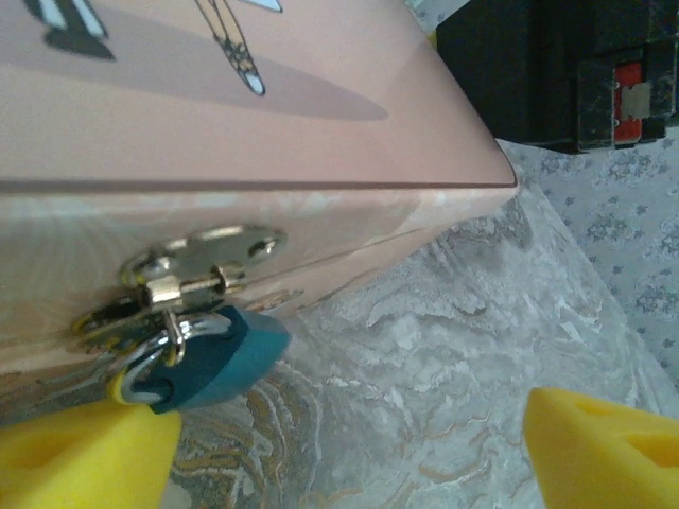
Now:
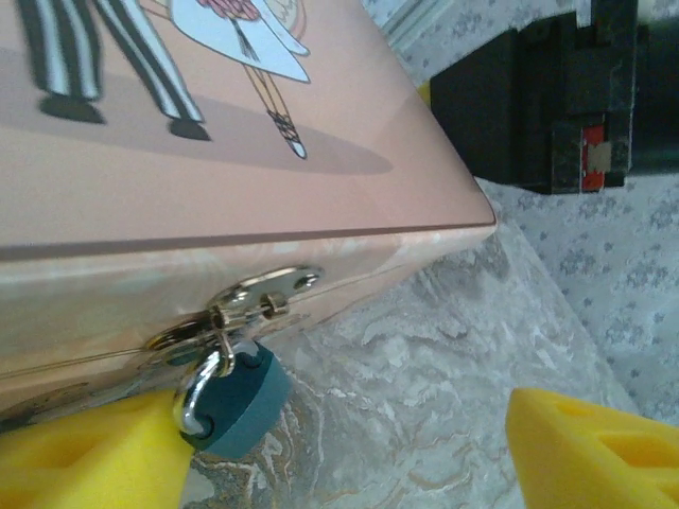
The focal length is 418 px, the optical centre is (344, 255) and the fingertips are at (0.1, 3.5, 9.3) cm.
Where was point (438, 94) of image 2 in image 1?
[447, 41]
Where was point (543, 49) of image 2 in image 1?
out of view
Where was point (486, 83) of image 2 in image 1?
[501, 25]
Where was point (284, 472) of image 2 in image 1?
[275, 474]
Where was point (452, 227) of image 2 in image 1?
[461, 186]
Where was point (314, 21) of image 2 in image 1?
out of view
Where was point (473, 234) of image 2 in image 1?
[488, 196]
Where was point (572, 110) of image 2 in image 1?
[602, 46]
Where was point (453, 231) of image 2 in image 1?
[462, 191]
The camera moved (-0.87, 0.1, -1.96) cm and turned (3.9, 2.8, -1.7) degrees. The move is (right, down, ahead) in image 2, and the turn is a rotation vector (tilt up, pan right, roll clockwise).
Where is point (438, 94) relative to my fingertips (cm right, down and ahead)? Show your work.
Same point in image 1: (447, 41)
Lens distortion: small, but the shift is too small to rely on once the turn is undone
Depth: about 17.5 cm
Right of the camera = (x - centre x) * depth / focal length = (438 - 344) * 17.5 / 418 = 3.9 cm
Down from the camera = (y - centre y) * depth / focal length = (94 - 255) * 17.5 / 418 = -6.7 cm
Offset = (right, down, depth) - fingertips = (3.9, -6.7, 17.5) - (0.1, 3.5, 9.3) = (3.8, -10.2, 8.2) cm
Between the fingers? no
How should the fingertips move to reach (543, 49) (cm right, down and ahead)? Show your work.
Same point in image 1: out of view, so can't triangulate
Depth: about 15.8 cm
Right of the camera = (x - centre x) * depth / focal length = (543 - 344) * 15.8 / 418 = 7.5 cm
Down from the camera = (y - centre y) * depth / focal length = (49 - 255) * 15.8 / 418 = -7.8 cm
Offset = (right, down, depth) - fingertips = (7.5, -7.8, 15.8) - (0.1, 3.5, 9.3) = (7.4, -11.3, 6.5) cm
Between the fingers? no
